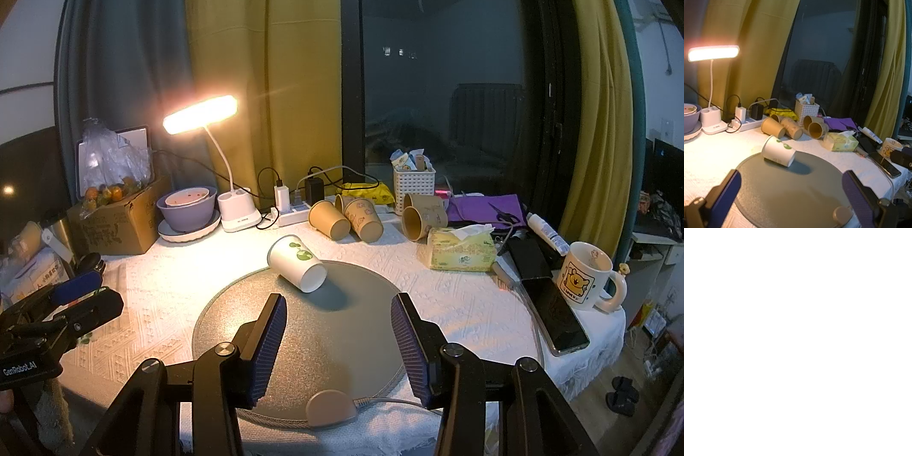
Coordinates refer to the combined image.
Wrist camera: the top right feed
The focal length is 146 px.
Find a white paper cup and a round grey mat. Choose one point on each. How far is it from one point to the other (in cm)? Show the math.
White paper cup: pixel (779, 153), depth ≈ 41.1 cm
Round grey mat: pixel (791, 198), depth ≈ 31.4 cm
Gap in the image plane ≈ 10.0 cm
Depth gap = 41.1 - 31.4 = 9.7 cm
Distance = √(gap in the image plane² + depth gap²) = √(10.0² + 9.7²) = 13.9 cm
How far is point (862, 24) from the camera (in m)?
0.983
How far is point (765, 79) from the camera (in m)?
0.632
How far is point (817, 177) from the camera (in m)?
0.404
